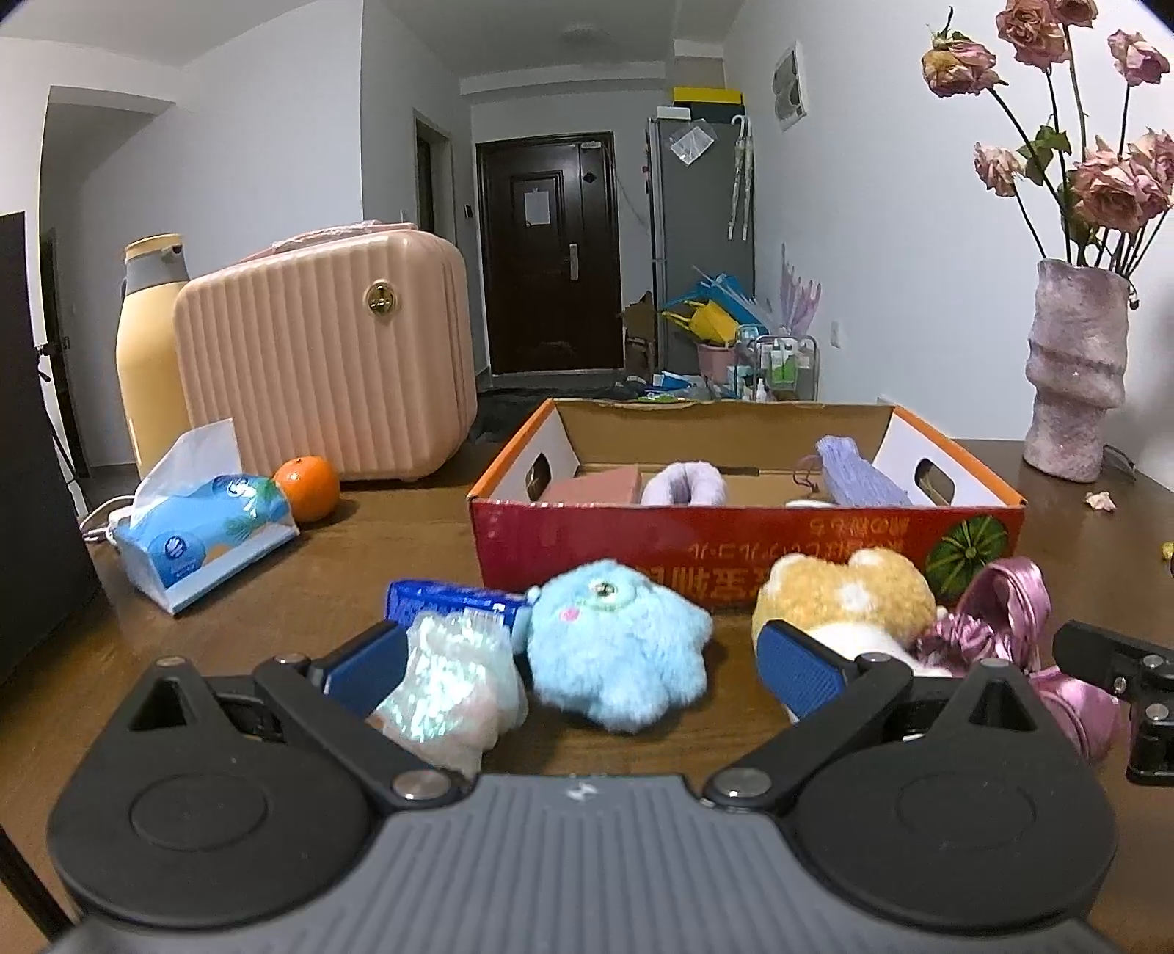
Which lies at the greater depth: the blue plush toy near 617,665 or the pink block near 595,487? It would be the pink block.
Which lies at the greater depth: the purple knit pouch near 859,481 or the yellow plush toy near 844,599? It would be the purple knit pouch.
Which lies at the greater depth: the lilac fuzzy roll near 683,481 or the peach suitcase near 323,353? It would be the peach suitcase.
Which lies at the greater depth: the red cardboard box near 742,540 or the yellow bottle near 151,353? It would be the yellow bottle.
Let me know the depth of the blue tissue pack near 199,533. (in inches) Roughly 12.7 inches.
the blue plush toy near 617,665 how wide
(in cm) Close to 9.1 centimetres.
